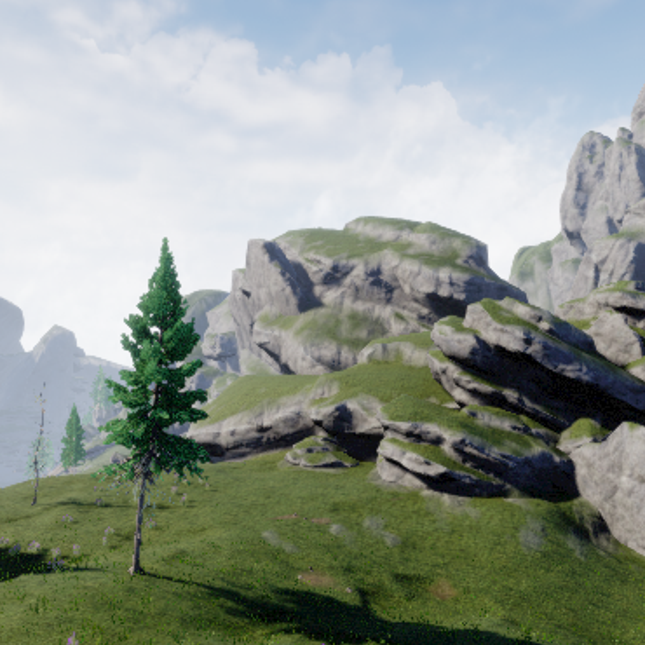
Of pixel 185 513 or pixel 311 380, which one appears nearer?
pixel 185 513

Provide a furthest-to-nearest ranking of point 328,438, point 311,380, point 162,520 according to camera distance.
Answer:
point 311,380
point 328,438
point 162,520

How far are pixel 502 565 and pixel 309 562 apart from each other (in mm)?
12140

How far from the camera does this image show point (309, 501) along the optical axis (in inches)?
1600

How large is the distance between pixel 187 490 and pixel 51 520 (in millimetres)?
9287

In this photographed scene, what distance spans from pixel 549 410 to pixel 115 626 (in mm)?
38605

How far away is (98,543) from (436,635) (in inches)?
765

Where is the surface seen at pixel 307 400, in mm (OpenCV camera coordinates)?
(-1521, 7959, 57730)

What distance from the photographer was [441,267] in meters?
73.0

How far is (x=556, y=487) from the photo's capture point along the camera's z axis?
147 ft

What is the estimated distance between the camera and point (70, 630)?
20.0 m

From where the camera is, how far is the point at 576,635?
28.7m

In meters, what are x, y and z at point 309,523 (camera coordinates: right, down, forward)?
(-0.84, 12.96, 36.77)

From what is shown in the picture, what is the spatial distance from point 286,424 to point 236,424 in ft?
18.3

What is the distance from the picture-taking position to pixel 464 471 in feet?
140

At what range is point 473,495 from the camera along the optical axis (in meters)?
42.4

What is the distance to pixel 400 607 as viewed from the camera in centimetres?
2917

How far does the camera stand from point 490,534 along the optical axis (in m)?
37.6

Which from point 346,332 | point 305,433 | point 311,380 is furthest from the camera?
point 346,332

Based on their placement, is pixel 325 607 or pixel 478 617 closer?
pixel 325 607

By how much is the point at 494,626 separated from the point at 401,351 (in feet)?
126

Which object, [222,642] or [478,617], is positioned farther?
[478,617]

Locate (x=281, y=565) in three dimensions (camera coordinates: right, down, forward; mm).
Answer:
(-2176, 12905, 30444)
